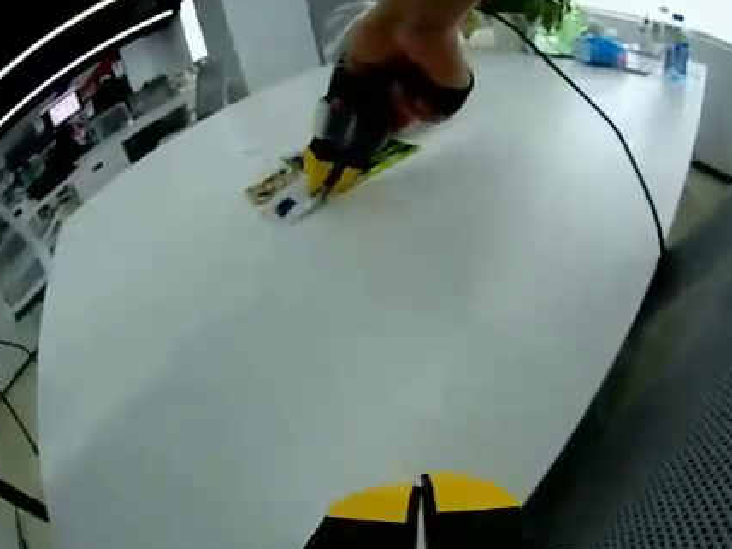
Between the point at (317,259) and the point at (471,47), the object deeper in the scene is the point at (471,47).
As far as I can tell, the point at (387,52) is 23.9 cm from the camera.
The point at (223,361) appears at a camera distance of 23.8 cm.
A straight line from the point at (223,361) to the point at (659,245) would be 34.5 cm long.
The point at (471,47) lies at a distance from the point at (120,447) of about 129.5 cm.
